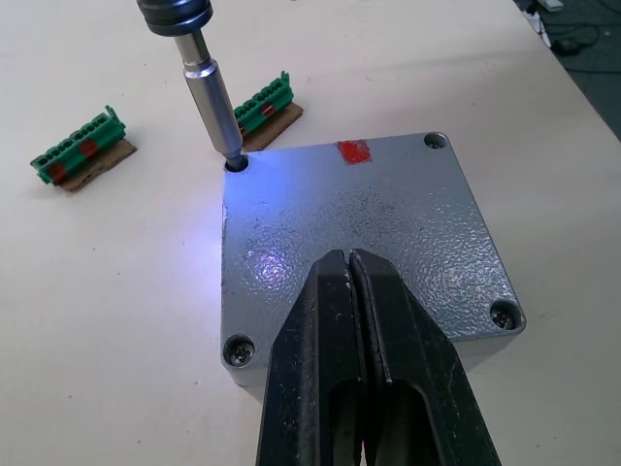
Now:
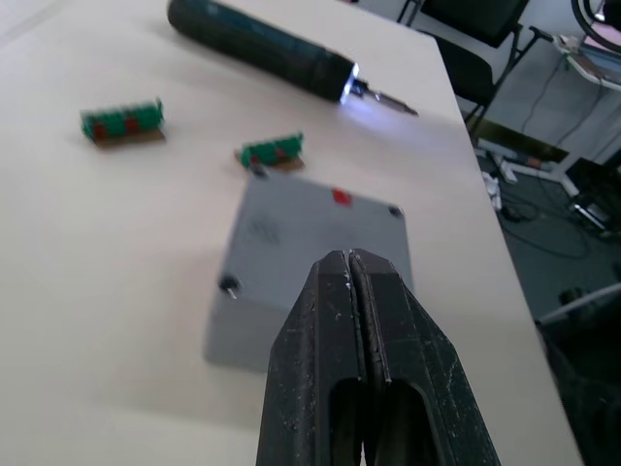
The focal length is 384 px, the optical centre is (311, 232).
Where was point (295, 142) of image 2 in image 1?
[282, 88]
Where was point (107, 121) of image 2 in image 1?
[61, 159]
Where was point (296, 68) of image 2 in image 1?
out of view
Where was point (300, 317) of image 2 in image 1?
on the gripper
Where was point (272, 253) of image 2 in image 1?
[283, 282]
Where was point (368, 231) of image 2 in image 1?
[406, 189]
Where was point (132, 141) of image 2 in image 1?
[100, 167]
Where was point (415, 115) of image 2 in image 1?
out of view
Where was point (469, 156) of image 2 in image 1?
[505, 7]
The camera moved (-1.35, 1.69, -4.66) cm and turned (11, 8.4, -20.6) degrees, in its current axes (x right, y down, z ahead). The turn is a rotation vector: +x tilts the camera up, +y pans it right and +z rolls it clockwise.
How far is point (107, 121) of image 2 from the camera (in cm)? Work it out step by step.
Match in image 1: (61, 159)
Lens distortion: small
Corrected for the turn = (61, 159) rotated by (-11, -8.4, 20.6) degrees = (19, 130)
Disparity in x = 19 − 107 = -88 px
Pixels from centre = 19 − 311 = -292 px
Depth = (focal length × move right − pixels from centre × move ahead) ÷ disparity = (384 × (-1.35) − (-292) × (-4.66)) ÷ (-88) = (-518.4 − 1360.72) ÷ (-88) = -1879.12 ÷ (-88) = 21.4 cm
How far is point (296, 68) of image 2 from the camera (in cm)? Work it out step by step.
Match in image 1: out of view, so can't triangulate
Depth ≈ 31.8 cm
